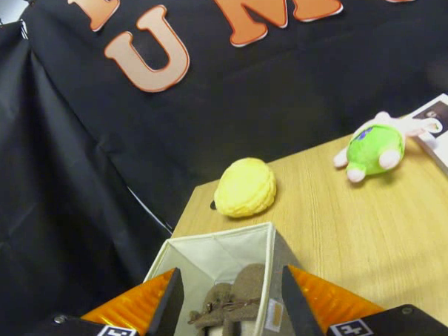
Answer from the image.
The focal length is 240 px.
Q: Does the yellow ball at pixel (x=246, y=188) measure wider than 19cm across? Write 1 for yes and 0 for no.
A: 0
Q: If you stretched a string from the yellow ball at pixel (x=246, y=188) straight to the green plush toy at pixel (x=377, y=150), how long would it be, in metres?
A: I'd say 0.289m.
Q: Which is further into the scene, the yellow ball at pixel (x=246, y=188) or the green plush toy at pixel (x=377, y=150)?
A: The yellow ball is deeper.
